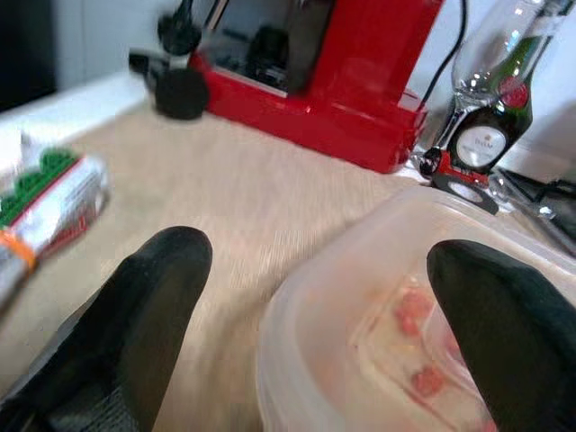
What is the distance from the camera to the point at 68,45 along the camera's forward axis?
542 millimetres

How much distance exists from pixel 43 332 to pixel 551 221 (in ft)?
1.563

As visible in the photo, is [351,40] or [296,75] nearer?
[351,40]

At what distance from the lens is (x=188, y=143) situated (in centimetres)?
29.8

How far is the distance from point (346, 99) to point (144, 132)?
7.41 inches

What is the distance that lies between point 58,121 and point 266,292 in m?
0.198

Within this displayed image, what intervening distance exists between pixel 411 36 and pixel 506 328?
12.84 inches

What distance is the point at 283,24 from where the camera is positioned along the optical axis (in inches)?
18.17

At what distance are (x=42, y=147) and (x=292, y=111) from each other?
226 millimetres

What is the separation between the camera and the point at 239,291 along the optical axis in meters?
0.184

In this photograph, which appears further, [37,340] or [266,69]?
[266,69]

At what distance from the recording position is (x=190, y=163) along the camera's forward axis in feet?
0.893

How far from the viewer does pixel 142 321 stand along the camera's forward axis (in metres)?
0.063

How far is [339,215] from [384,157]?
5.28 inches

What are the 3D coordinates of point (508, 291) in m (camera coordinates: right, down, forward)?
(0.043, 0.015, 0.072)

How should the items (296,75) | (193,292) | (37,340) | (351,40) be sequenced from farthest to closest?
(296,75) → (351,40) → (37,340) → (193,292)

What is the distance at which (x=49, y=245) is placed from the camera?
16.0 centimetres

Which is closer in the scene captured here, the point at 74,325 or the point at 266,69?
the point at 74,325

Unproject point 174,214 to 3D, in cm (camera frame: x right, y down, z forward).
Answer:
(-6.8, -0.1, 21.6)

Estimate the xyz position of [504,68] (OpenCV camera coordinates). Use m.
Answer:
(0.254, -0.175, 0.432)

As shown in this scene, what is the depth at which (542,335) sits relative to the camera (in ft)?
0.203

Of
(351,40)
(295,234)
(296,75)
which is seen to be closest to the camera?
(295,234)

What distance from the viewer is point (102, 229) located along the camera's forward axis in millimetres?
186
